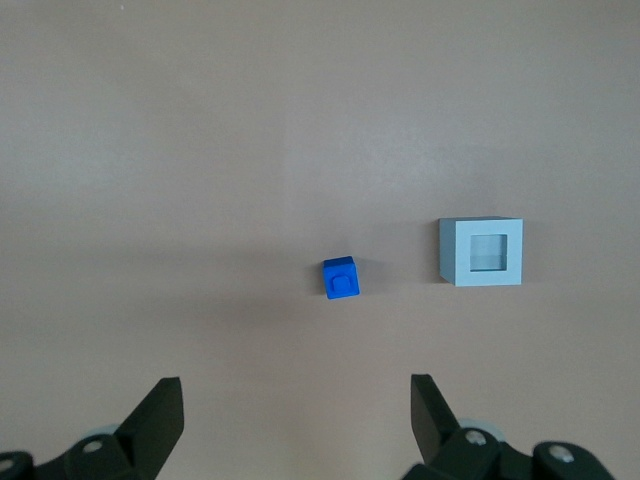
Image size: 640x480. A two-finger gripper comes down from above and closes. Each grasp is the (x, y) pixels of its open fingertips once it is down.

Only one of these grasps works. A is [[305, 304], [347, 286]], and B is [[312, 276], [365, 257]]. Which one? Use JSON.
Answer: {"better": "B", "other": "finger_hits_object"}

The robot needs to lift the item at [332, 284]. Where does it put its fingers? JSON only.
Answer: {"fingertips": [[318, 280], [363, 273]]}

